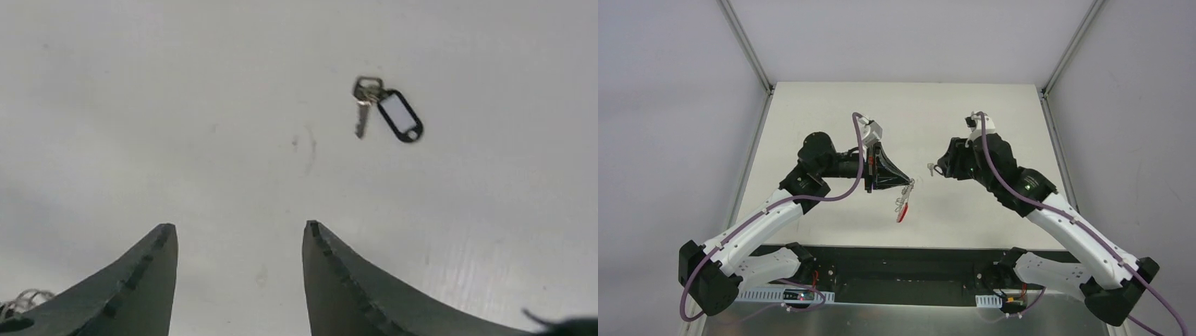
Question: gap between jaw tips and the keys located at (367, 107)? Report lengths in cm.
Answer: Looks like 27.3 centimeters.

